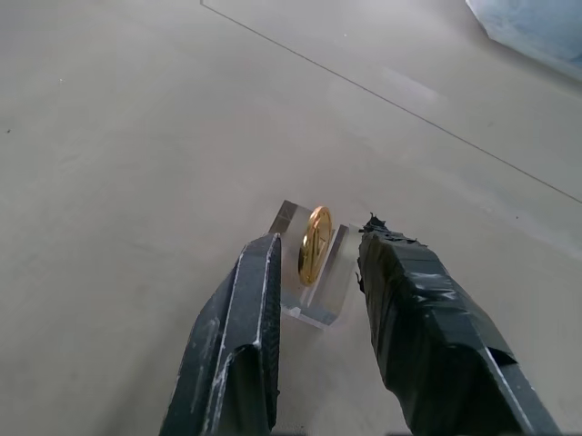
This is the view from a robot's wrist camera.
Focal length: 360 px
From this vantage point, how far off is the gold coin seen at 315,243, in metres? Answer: Around 0.117 m.
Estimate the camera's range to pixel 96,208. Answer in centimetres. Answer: Roughly 12.3 cm from the viewpoint.
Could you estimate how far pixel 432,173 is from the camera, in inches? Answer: About 6.2 in from the camera.
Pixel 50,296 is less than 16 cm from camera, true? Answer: yes
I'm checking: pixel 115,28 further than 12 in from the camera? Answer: no
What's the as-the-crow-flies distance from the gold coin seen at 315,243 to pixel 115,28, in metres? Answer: It comes to 0.145 m.
